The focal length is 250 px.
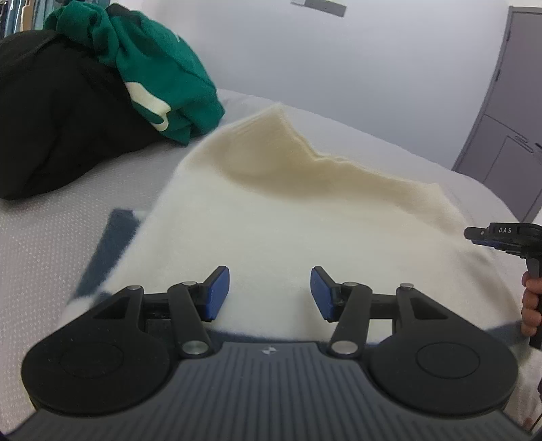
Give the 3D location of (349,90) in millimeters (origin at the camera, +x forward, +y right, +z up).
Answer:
(1446, 551, 798)

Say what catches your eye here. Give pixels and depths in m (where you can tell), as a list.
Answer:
- green garment (159, 78): 0.332 m
- cream knitted sweater (288, 210)
- grey door (508, 136)
- dark blue strip (112, 244)
- black garment (58, 112): 0.212 m
- grey bed (44, 258)

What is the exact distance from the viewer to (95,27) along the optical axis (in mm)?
229

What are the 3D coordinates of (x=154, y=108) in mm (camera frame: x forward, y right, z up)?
(326, -161, 156)

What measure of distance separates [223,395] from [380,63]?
1.766 m

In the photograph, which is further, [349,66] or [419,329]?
[349,66]

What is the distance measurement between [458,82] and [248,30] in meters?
1.486

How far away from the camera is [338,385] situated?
4.6cm

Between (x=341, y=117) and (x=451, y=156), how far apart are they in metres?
0.947

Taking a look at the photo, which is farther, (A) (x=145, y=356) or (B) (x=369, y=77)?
(B) (x=369, y=77)

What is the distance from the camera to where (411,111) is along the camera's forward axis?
4.693 ft

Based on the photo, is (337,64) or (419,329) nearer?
(419,329)

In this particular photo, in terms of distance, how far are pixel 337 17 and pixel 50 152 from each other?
5.387 ft

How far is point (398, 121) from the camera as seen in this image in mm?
1493

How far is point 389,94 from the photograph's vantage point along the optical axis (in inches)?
55.07

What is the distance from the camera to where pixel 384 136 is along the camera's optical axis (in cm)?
157.3

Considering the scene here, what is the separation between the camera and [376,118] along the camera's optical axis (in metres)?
1.517

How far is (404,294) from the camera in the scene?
0.288 feet
